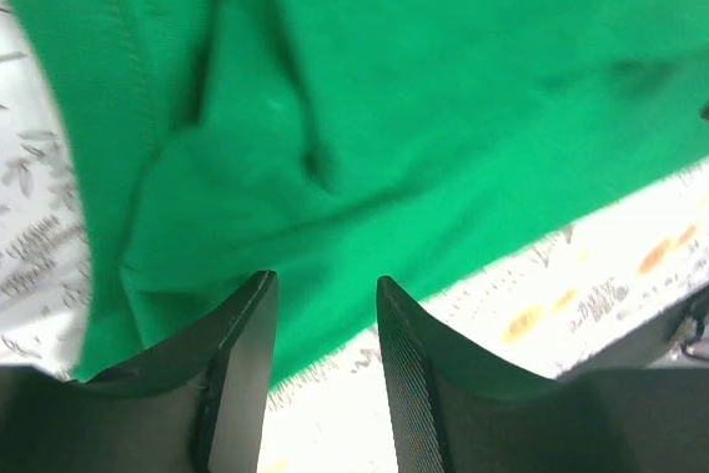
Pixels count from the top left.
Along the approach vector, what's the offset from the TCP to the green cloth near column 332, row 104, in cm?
1.8 centimetres.
